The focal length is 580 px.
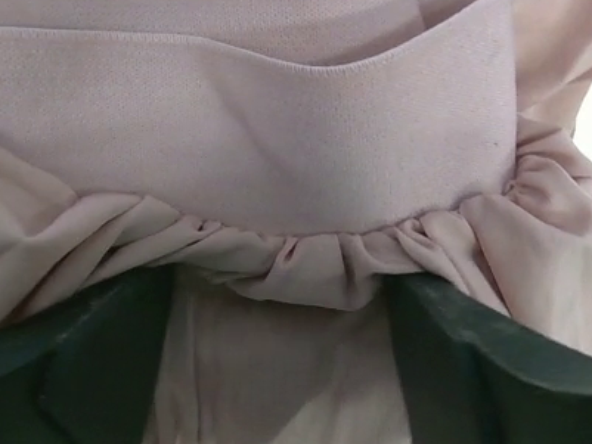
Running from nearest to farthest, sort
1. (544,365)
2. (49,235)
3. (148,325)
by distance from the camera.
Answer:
(544,365) → (49,235) → (148,325)

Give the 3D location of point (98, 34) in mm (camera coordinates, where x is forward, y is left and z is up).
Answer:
(111, 38, 36)

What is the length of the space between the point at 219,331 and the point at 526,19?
0.102 metres

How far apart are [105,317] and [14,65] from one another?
5.2cm

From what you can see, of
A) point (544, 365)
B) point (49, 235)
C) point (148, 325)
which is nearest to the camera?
point (544, 365)

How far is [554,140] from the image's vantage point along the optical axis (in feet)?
0.452

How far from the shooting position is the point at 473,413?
0.265 ft

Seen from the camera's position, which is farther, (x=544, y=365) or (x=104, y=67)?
(x=104, y=67)

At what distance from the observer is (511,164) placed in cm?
13.3

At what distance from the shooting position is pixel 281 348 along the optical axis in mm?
128

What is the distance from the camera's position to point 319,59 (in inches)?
4.66

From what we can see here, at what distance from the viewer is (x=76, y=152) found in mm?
115

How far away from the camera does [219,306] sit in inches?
5.18

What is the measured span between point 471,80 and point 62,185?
87 mm

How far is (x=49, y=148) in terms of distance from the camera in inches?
4.48

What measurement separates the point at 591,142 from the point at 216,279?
157mm

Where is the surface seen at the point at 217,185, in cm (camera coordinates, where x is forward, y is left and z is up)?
(12.0, 1.6, 0.8)

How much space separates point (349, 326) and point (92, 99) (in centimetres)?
7.3

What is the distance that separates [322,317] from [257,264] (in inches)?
0.88

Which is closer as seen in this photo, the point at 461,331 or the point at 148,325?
the point at 461,331

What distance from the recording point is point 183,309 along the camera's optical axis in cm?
13.1

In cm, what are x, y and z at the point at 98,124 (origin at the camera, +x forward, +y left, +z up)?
(11.4, 3.9, 1.9)
